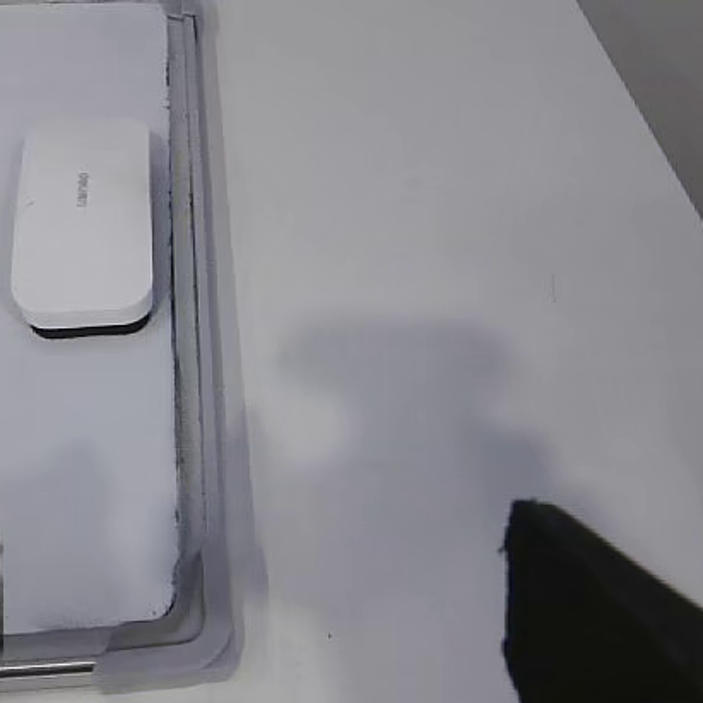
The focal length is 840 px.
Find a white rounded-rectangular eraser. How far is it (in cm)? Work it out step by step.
Position in the image: (81, 247)
Edges: (15, 228), (151, 225)
Apparent span = √((151 − 15)² + (228 − 225)²) = 136 px
Physical span ≈ 6.1 cm
Distance from the camera = focal length × physical span ÷ apparent span = 840 × 6.1 ÷ 136 = 37.7 cm
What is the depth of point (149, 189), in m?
0.397
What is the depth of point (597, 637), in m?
0.093
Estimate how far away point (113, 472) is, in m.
0.341
